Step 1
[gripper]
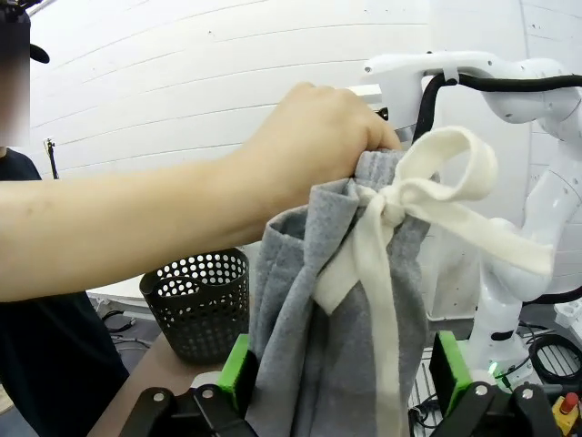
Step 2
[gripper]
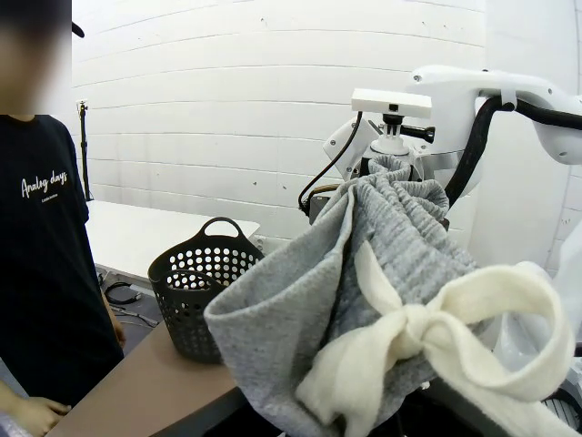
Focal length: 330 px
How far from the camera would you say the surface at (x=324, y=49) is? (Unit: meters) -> roughly 1.58 meters
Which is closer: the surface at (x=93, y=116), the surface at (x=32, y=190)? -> the surface at (x=32, y=190)
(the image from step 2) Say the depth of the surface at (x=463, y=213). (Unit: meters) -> roughly 1.59 meters
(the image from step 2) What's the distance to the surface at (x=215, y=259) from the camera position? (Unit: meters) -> roughly 0.76 meters
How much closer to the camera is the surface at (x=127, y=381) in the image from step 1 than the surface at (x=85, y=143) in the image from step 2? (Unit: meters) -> 1.00 meters
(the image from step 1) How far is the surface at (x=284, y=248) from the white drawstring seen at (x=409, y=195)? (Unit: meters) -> roughly 0.05 meters
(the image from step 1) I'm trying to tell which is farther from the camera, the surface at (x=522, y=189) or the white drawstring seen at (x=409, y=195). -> the surface at (x=522, y=189)
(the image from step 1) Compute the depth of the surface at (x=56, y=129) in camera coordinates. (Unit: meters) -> roughly 1.94 meters
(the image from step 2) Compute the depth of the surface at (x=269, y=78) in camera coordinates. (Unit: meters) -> roughly 1.69 meters
